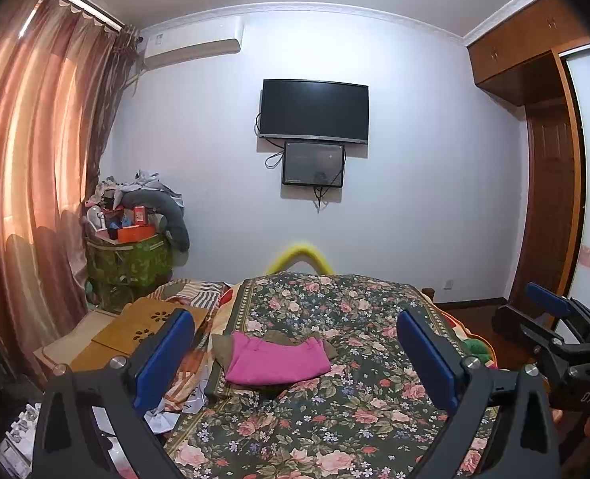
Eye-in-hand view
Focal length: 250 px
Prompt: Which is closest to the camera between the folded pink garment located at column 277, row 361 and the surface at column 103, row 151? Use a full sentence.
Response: Of the folded pink garment located at column 277, row 361 and the surface at column 103, row 151, the one in front from the camera's view is the folded pink garment located at column 277, row 361.

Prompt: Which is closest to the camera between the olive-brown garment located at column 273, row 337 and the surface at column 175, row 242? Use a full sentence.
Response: Of the olive-brown garment located at column 273, row 337 and the surface at column 175, row 242, the one in front from the camera's view is the olive-brown garment located at column 273, row 337.

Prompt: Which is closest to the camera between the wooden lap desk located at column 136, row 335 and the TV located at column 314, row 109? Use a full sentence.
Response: Of the wooden lap desk located at column 136, row 335 and the TV located at column 314, row 109, the one in front from the camera's view is the wooden lap desk.

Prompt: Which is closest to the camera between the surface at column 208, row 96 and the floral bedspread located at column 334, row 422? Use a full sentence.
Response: Of the surface at column 208, row 96 and the floral bedspread located at column 334, row 422, the one in front from the camera's view is the floral bedspread located at column 334, row 422.

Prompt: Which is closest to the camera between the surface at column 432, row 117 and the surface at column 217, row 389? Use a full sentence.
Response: Of the surface at column 432, row 117 and the surface at column 217, row 389, the one in front from the camera's view is the surface at column 217, row 389.

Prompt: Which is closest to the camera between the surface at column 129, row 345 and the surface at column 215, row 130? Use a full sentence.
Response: Of the surface at column 129, row 345 and the surface at column 215, row 130, the one in front from the camera's view is the surface at column 129, row 345.

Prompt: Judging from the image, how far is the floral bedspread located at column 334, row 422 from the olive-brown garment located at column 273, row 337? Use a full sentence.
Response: Between the floral bedspread located at column 334, row 422 and the olive-brown garment located at column 273, row 337, the distance is 37 centimetres.

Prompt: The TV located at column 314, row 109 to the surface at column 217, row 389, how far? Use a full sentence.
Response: As the crow flies, the TV located at column 314, row 109 to the surface at column 217, row 389 is 161 centimetres.

